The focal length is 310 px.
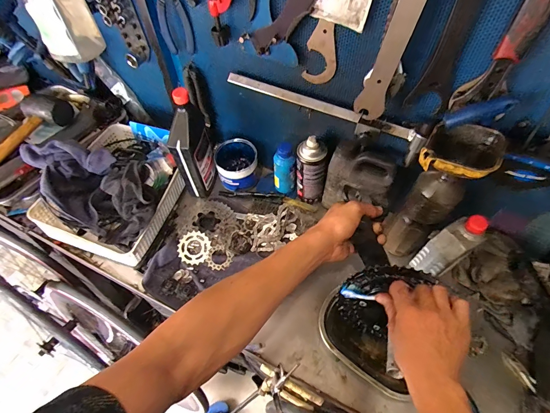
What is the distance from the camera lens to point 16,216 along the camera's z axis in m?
0.753

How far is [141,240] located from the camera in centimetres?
64.9

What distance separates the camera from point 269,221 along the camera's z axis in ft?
2.363

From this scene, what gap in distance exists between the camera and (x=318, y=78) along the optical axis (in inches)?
22.21

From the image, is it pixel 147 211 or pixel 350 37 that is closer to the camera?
pixel 350 37

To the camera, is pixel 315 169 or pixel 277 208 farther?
pixel 277 208

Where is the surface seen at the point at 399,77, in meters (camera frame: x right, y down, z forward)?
(0.195, -0.202, 0.491)

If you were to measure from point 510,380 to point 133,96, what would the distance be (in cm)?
105.4

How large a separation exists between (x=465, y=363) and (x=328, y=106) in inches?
21.06

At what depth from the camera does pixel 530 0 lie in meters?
0.350

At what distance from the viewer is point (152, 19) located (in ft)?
2.018

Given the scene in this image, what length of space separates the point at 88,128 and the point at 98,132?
0.158ft

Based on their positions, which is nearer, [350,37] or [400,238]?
[350,37]

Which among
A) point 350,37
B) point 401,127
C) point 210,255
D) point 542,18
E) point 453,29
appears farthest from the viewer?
point 210,255

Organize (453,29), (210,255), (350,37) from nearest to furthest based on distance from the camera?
(453,29), (350,37), (210,255)

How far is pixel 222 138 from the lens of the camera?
795 mm

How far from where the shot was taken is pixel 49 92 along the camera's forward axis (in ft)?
2.949

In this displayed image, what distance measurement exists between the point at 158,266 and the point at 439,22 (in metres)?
0.650

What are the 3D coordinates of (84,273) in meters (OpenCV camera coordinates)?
(-0.669, 0.236, 1.102)

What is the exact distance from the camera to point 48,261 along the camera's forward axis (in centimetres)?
100.7

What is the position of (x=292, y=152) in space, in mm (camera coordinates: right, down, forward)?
(37, -114, 665)

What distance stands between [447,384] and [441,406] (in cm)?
2.4

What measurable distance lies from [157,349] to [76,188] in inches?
20.86
